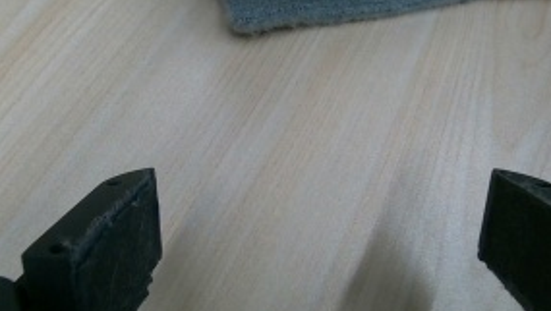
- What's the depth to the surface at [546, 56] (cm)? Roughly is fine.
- Approx. 15 cm
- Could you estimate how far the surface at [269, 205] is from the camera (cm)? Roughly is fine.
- Approx. 12 cm
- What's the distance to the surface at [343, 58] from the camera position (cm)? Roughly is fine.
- Approx. 14 cm
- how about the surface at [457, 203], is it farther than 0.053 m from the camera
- Yep
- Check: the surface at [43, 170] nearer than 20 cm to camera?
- Yep
